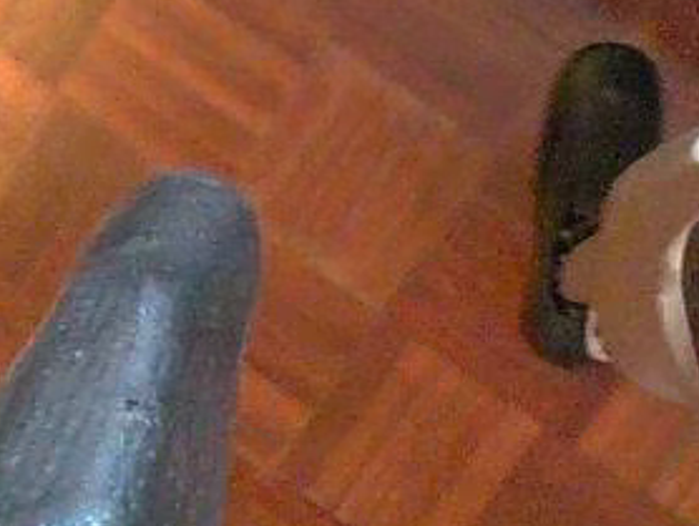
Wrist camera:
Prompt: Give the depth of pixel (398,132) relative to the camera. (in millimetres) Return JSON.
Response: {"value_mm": 654}

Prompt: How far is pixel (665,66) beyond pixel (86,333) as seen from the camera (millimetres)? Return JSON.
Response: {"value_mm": 563}

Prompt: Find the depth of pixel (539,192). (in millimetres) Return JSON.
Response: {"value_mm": 638}

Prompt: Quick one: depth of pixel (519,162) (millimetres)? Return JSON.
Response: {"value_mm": 650}

